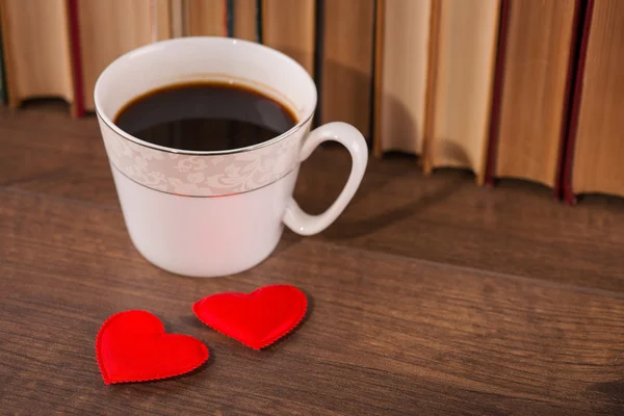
Depth of the white coffee cup at pixel (215, 182) from the viewer?
Answer: about 0.447 m
distance camera the coffee cup handle
Answer: about 0.473 m
Looking at this photo, what's the depth of the black coffee in cup at pixel (205, 118)?
Answer: about 0.492 m
Guess how far the cup rim is from the lens.
Answer: about 0.438 m
What is the distance between the camera and the red fabric heart at pixel (254, 313)?
Answer: about 0.467 m
